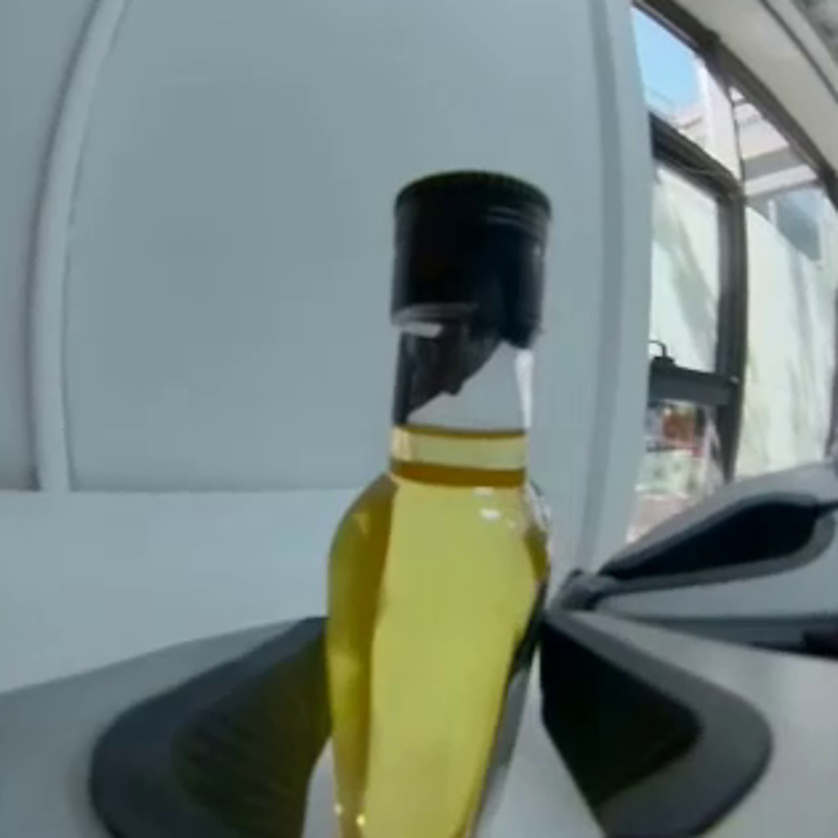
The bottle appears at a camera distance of 9.2 cm.
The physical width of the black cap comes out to 3.4 cm.
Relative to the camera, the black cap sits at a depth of 8.5 cm.
